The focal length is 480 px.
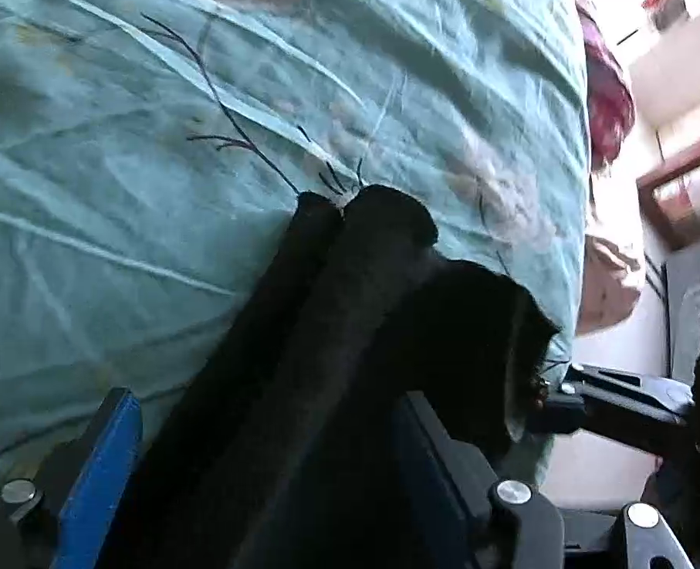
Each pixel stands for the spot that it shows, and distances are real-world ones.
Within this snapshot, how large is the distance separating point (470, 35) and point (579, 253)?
0.156 metres

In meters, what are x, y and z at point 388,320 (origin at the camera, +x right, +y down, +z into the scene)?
(0.014, 0.013, 0.172)

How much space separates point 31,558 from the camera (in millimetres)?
55

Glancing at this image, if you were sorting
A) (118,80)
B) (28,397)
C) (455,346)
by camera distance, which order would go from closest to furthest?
(28,397)
(118,80)
(455,346)

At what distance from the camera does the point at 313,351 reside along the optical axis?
15.4 centimetres

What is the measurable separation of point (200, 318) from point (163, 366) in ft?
0.063

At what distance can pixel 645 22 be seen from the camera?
8.278ft

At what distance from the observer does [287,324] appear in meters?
0.158

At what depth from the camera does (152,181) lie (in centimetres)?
14.7

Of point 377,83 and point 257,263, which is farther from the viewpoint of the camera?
point 377,83

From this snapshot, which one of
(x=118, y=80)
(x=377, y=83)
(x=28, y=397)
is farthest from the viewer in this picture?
(x=377, y=83)

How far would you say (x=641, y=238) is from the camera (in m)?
1.329

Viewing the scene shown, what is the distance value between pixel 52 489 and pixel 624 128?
1.518 metres

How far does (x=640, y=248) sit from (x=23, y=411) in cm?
157.8

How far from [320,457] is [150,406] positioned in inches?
2.27

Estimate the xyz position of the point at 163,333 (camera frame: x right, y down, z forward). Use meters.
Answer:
(-0.056, 0.015, 0.137)

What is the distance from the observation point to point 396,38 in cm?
23.6

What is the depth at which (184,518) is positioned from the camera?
0.127m

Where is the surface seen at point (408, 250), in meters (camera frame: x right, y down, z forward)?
(0.022, -0.013, 0.180)

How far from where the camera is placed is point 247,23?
0.187 meters

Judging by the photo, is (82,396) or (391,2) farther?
(391,2)

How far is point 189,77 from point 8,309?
109 millimetres
